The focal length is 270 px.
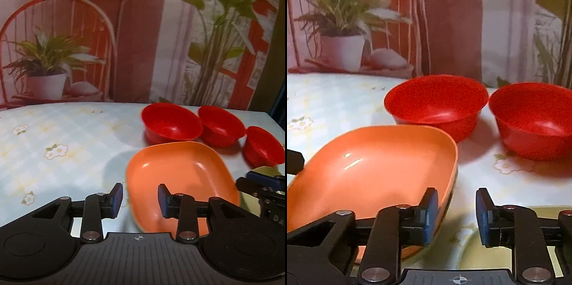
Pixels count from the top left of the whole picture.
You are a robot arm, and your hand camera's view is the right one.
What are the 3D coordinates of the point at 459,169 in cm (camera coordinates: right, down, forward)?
(3.1, 2.9, 28.7)

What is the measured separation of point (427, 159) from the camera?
23.3cm

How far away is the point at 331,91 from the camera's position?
0.48 meters

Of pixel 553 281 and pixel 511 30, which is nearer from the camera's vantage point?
pixel 553 281

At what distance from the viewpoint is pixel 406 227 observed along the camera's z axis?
0.292 feet

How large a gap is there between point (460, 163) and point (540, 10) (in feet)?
1.03

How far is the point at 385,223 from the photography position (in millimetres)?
84

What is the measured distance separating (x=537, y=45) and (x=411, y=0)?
26.1 cm

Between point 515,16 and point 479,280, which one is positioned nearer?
point 479,280

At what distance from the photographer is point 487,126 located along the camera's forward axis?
0.34 meters

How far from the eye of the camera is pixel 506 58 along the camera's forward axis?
0.48 metres

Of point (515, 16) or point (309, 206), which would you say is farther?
point (515, 16)

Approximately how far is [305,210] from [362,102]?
25.5 centimetres

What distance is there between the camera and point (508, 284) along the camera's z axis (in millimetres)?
54

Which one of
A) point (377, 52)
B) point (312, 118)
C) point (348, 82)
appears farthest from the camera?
point (377, 52)

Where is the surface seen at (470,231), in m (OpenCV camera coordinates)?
(0.034, 0.076, 0.221)

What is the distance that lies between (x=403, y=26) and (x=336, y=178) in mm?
405

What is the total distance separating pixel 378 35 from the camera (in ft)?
1.87

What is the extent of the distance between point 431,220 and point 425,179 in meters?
0.12

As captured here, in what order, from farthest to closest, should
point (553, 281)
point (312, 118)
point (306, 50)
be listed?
point (306, 50)
point (312, 118)
point (553, 281)

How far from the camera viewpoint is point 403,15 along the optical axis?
0.52m

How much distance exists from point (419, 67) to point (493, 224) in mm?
522

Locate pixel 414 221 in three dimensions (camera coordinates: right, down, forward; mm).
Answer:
(-6, 28, 94)
